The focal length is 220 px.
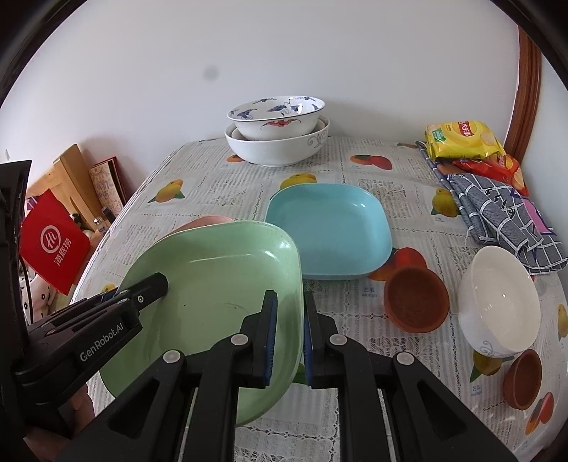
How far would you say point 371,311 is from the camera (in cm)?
20.0

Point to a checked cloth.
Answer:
(504,217)

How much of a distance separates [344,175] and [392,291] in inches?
8.35

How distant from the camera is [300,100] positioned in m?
0.39

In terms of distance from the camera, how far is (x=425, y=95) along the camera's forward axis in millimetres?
354

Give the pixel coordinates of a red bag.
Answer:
(53,242)

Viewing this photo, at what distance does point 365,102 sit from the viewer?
404 millimetres

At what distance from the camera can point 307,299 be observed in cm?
10.7

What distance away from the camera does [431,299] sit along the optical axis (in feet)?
0.59

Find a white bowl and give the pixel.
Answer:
(499, 302)

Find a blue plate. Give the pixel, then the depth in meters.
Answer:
[330,231], 0.268 meters

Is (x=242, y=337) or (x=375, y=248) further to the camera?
(x=375, y=248)

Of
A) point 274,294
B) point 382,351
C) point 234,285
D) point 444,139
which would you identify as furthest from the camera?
point 444,139

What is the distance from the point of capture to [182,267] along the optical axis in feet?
0.53

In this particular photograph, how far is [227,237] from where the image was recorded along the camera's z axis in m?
0.16

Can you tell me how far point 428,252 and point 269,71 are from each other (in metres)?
0.47

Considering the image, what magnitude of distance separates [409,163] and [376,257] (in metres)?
0.28

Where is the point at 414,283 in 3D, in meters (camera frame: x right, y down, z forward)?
(0.127, 0.041, 0.192)

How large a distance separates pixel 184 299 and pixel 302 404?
0.13 m

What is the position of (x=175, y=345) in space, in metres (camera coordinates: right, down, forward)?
(-0.080, 0.073, 0.128)

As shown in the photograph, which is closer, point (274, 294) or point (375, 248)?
point (274, 294)
